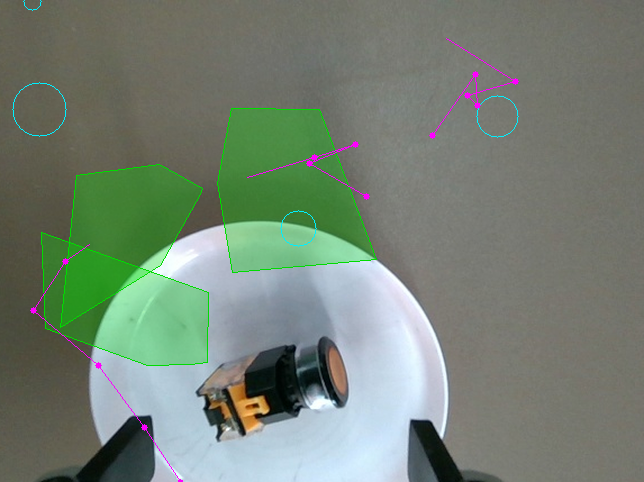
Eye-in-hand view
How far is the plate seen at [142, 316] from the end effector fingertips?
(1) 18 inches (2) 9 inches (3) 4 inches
(3)
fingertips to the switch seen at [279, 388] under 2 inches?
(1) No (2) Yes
(2)
